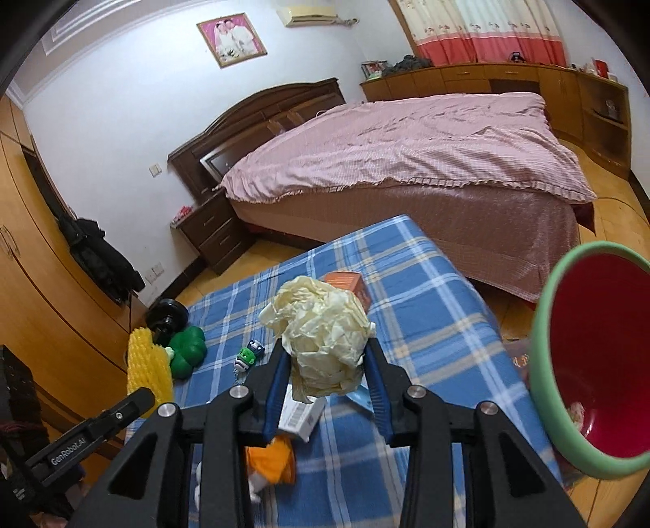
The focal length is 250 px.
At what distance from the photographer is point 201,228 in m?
1.56

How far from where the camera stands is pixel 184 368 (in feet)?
1.02

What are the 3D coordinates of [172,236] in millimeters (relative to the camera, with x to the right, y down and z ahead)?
(-1240, -370, 1720)

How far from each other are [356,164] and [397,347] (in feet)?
2.64

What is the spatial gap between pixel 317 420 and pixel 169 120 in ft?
7.37

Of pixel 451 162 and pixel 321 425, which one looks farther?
pixel 451 162

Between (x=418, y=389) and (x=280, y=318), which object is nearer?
(x=418, y=389)

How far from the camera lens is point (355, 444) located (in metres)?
0.18

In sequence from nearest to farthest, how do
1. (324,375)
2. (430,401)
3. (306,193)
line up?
(430,401)
(324,375)
(306,193)

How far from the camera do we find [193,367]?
328 millimetres

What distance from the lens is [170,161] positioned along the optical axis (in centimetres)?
152.0

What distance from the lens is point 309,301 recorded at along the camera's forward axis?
0.373 ft

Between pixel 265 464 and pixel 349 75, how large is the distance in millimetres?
3623

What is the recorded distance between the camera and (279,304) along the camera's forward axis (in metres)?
0.13

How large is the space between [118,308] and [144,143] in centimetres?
127.0

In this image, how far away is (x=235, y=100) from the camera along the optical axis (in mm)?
1694

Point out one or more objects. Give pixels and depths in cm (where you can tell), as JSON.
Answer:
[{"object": "small toy car", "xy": [248, 357], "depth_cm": 28.2}, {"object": "bin", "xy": [589, 357]}, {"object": "crumpled cream paper ball", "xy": [325, 337], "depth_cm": 10.1}, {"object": "white barcode box", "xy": [300, 418], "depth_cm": 18.8}]

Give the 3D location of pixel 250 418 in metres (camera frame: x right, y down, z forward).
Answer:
(-0.024, 0.044, 0.069)
